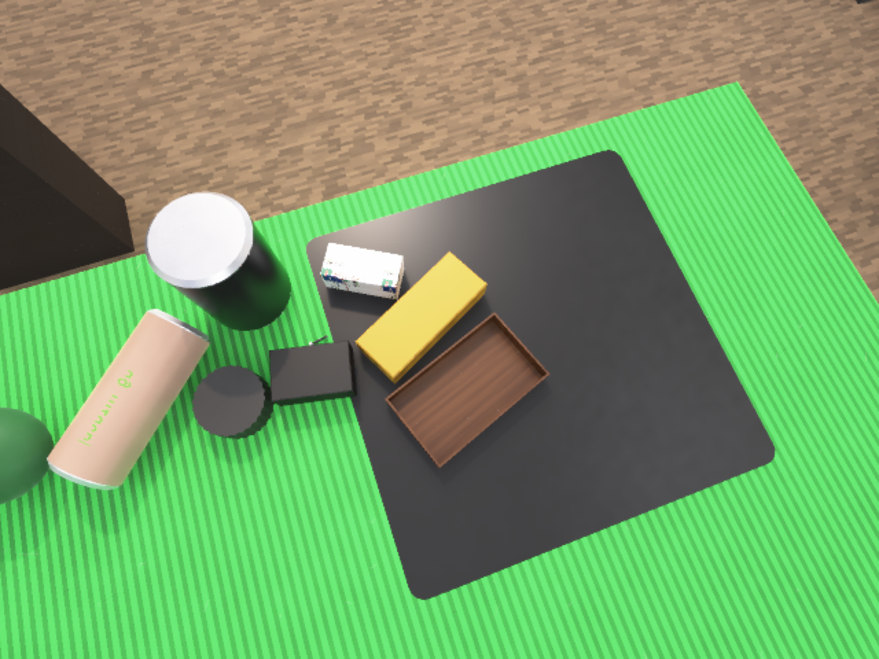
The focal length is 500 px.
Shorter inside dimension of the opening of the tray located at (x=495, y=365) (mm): 66
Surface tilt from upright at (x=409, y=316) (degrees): 90
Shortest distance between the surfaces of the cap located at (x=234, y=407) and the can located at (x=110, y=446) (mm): 13
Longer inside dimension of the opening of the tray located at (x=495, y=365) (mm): 115
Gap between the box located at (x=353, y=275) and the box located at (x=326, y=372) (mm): 51
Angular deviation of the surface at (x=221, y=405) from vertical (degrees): 90
